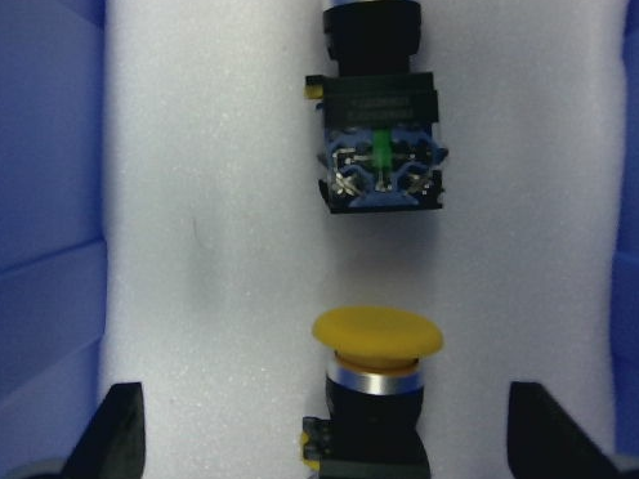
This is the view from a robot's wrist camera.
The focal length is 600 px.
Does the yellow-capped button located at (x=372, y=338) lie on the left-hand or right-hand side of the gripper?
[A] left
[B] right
B
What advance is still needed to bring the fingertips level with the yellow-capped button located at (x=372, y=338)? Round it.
2 cm.
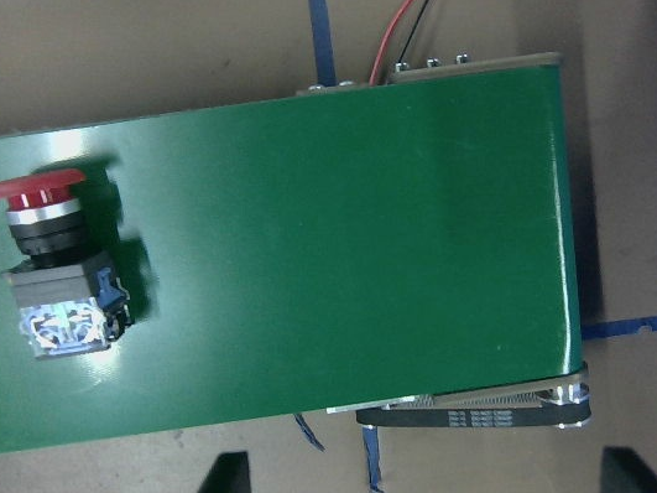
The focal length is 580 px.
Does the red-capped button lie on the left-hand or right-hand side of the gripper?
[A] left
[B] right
A
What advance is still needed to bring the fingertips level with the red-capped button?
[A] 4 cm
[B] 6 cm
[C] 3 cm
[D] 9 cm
D
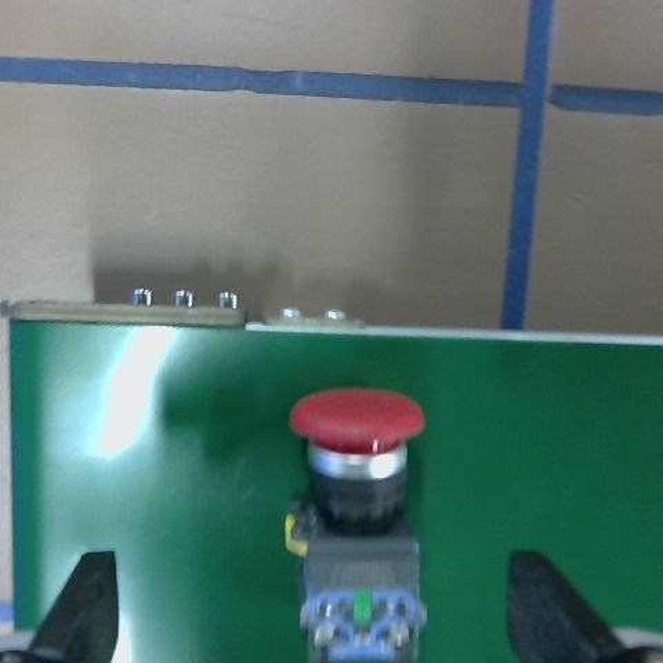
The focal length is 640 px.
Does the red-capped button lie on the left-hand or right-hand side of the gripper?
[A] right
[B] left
A
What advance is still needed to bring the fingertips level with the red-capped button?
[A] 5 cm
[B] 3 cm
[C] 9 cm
A
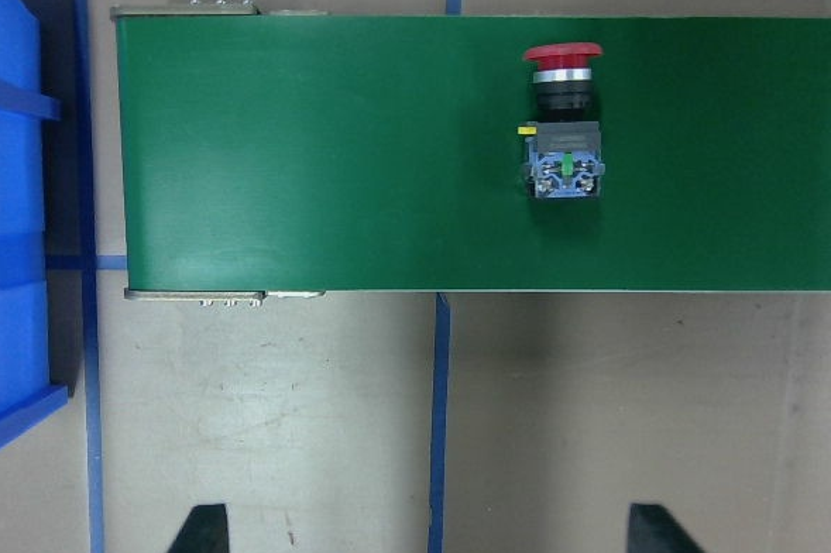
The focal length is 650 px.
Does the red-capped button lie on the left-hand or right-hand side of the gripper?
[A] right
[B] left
A
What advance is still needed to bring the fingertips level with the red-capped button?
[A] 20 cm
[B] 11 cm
A
